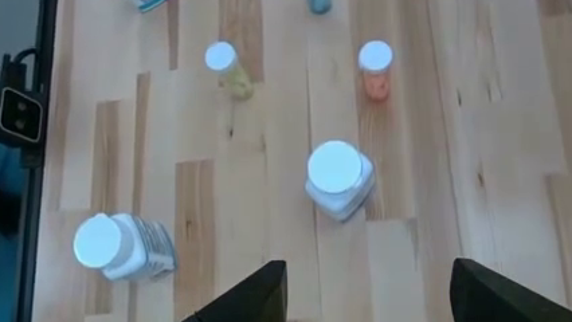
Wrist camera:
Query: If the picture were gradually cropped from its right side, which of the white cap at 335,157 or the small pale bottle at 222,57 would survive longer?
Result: the small pale bottle
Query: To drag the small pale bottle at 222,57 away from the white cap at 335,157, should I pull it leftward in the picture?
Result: yes
